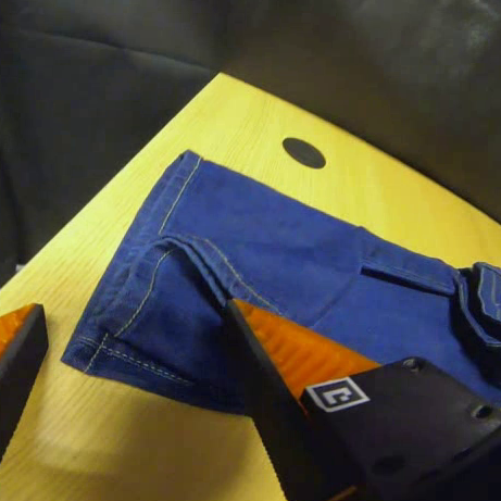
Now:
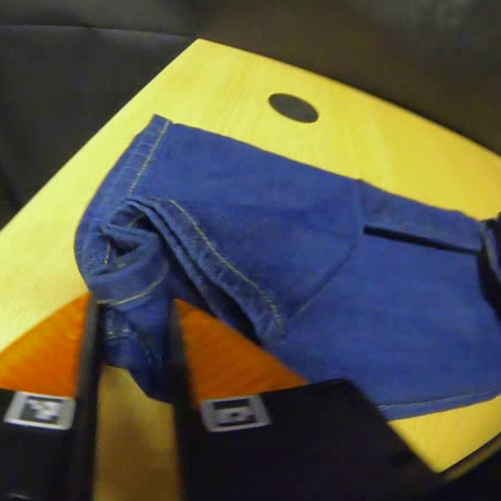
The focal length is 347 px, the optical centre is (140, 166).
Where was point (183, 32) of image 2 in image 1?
[208, 64]
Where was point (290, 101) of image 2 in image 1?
[302, 146]
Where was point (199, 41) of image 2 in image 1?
[221, 76]
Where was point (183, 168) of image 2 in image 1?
[210, 203]
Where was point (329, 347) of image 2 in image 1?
hidden
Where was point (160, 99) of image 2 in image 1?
[187, 131]
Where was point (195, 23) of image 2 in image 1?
[220, 57]
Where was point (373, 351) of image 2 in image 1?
hidden
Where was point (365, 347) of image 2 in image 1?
hidden
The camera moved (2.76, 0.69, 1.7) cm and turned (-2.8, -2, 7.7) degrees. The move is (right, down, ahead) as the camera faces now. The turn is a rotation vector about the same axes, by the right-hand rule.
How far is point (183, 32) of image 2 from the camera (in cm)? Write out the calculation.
In image 1: (208, 64)
Lens distortion: too large to triangulate
Depth ≈ 38.5 cm
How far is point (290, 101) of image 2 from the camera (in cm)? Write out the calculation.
In image 1: (302, 146)
Lens distortion: too large to triangulate
Depth ≈ 29.9 cm
